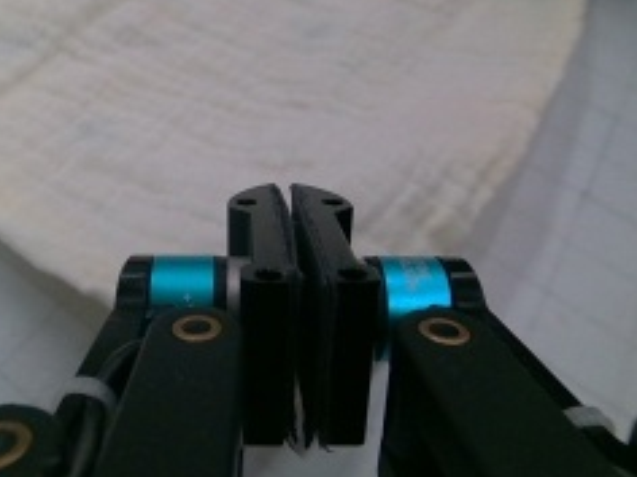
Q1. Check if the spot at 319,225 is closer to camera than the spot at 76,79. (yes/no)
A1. yes

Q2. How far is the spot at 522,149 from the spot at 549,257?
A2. about 3.9 centimetres

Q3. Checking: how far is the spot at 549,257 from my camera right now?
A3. about 17.6 centimetres

